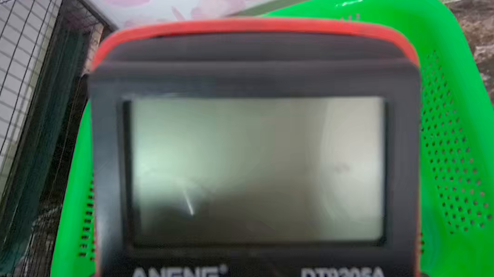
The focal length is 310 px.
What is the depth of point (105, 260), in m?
0.064
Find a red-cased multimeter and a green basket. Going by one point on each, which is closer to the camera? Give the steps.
Red-cased multimeter: pixel (256, 120), depth ≈ 6.5 cm
Green basket: pixel (481, 237), depth ≈ 21.6 cm
Compare the depths: 6.5 < 21.6
Closer: red-cased multimeter
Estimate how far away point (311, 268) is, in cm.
6.5
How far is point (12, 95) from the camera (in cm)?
28.5
